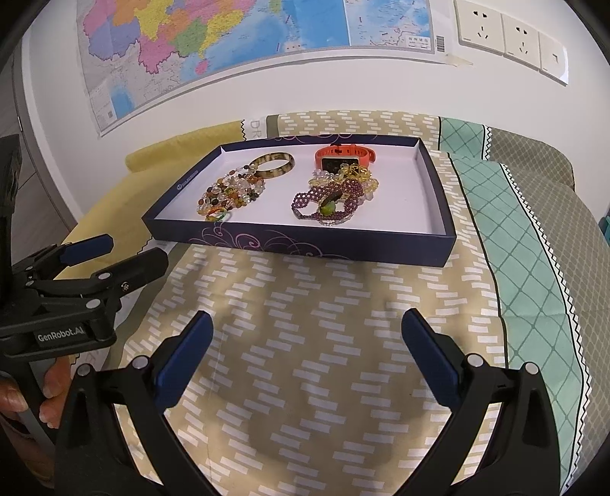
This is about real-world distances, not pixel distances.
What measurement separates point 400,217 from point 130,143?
719 mm

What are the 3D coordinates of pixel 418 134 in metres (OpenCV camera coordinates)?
(0.179, -0.178, 0.316)

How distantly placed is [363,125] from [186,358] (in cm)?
37.8

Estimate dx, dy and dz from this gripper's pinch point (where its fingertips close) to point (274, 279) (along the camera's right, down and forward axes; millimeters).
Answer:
(-25, -11, 43)

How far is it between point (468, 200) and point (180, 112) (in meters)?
0.554

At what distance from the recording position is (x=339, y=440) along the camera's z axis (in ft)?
0.294

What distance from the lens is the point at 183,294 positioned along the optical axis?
0.569ft

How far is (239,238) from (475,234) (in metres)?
0.208

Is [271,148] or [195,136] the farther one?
[195,136]

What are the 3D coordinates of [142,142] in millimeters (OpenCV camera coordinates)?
(-450, -281, 482)

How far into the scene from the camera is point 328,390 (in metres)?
0.112

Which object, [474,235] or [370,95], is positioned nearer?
[474,235]

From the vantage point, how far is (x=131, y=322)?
156 millimetres

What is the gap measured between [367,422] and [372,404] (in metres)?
0.011

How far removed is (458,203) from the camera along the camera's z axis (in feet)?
0.671

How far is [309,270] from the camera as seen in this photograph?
175mm

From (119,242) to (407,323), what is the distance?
0.344 m

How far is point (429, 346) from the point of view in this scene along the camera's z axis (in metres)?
0.076

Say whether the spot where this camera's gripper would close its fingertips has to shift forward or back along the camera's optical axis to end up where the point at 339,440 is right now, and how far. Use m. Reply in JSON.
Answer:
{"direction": "back", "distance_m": 0.040}

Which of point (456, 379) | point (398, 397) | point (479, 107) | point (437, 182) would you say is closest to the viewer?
point (456, 379)

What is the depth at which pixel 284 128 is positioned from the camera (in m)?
0.370

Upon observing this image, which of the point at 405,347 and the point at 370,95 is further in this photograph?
the point at 370,95

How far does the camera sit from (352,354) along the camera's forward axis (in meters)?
0.124

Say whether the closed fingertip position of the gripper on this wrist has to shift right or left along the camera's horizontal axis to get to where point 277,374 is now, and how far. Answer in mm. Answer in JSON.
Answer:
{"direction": "left", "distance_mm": 18}

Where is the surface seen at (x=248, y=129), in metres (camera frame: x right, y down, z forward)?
(-0.108, -0.215, 0.387)

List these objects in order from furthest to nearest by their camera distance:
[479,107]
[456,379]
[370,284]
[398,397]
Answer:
[479,107] → [370,284] → [398,397] → [456,379]

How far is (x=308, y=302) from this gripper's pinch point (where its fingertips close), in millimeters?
25
